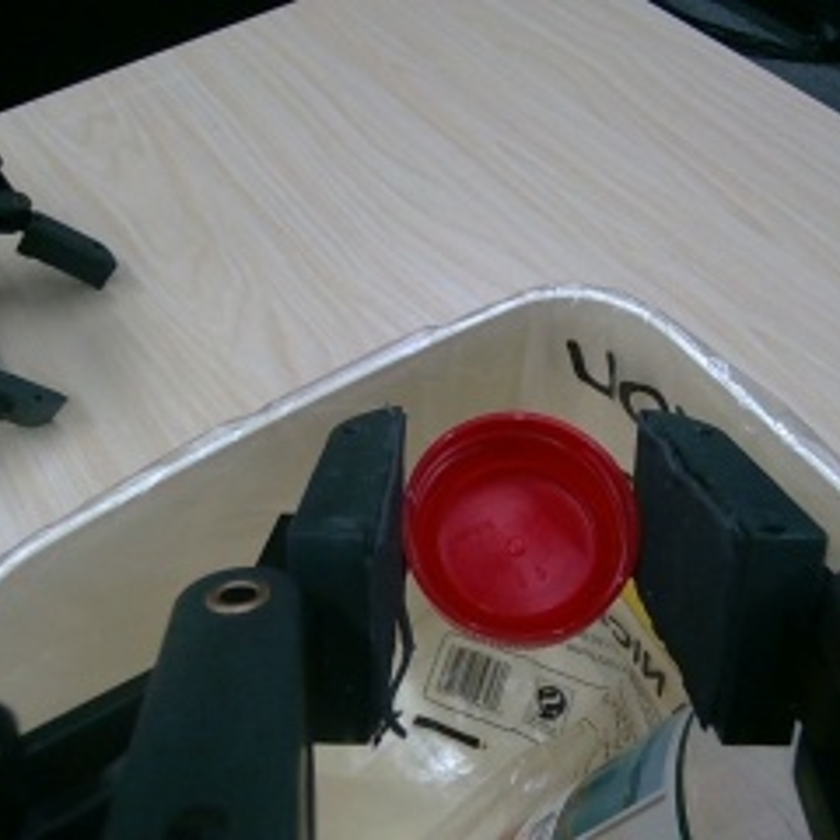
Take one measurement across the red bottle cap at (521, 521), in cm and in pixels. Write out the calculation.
Actual size ≈ 2.8 cm
Endpoints: (521, 414), (521, 645)
Size in pixels = 645 - 414 = 231 px
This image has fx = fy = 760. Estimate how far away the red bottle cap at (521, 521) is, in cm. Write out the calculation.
Depth = focal length * actual size / size in pixels = 760 * 2.8 / 231 = 9.2 cm
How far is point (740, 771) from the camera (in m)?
0.109
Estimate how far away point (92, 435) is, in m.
0.322
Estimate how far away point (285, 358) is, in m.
0.344
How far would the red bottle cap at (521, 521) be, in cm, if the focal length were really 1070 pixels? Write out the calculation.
Depth = focal length * actual size / size in pixels = 1070 * 2.8 / 231 = 13.0 cm
